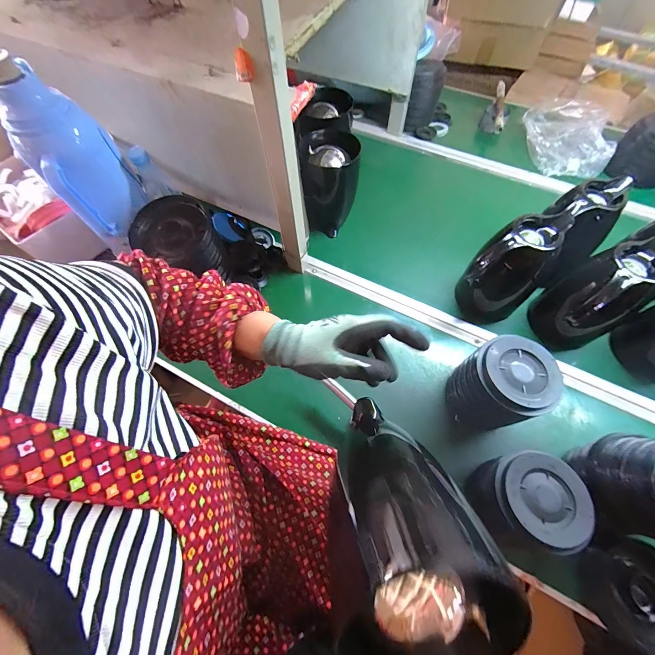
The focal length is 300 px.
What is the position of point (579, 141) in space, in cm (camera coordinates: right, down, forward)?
(68.2, -50.2, 82.0)

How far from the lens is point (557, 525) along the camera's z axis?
0.39 metres

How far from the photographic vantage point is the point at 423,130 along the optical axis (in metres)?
0.93

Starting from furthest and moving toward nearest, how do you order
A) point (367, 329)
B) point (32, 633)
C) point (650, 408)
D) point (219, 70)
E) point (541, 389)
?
point (650, 408) → point (219, 70) → point (541, 389) → point (367, 329) → point (32, 633)

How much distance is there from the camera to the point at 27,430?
167 mm

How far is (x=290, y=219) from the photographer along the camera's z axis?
600mm

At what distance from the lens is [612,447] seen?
0.43m

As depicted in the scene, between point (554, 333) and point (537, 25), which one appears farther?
point (537, 25)

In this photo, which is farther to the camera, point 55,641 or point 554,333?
point 554,333

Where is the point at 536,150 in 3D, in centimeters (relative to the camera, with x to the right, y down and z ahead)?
(59.1, -50.0, 85.9)

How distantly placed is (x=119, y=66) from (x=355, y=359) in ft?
2.08

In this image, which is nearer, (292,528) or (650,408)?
(292,528)

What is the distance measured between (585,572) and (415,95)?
111.7 cm

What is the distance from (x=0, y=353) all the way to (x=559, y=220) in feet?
2.28

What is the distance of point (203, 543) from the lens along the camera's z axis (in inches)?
9.76

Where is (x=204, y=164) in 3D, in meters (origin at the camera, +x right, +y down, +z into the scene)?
(-0.290, -0.383, 0.713)

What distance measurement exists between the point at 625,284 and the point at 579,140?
628 millimetres

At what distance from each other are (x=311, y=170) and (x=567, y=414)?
0.70m

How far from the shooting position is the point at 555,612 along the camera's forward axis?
697 mm

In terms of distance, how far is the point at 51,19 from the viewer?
0.60m

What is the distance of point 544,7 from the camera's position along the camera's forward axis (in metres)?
1.17

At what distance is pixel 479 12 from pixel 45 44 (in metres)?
1.64

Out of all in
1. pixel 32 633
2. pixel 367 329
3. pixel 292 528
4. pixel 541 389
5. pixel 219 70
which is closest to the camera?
pixel 32 633
